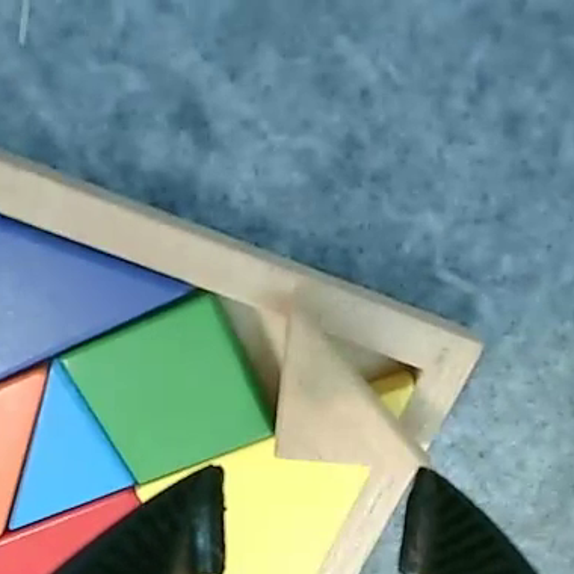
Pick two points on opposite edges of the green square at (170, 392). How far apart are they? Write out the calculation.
True span: about 3.5 cm
Endpoints: (102, 424), (244, 359)
Span in pixels = sqrt((244 - 102)^2 + (424 - 359)^2) = 156 px
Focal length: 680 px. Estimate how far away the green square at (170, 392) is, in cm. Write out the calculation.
Depth = focal length * true span / span in pixels = 680 * 3.5 / 156 = 15.3 cm
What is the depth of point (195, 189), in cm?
13.9
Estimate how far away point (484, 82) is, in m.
0.130
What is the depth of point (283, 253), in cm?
14.4
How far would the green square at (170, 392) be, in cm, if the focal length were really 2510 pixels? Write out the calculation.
Depth = focal length * true span / span in pixels = 2510 * 3.5 / 156 = 56.3 cm
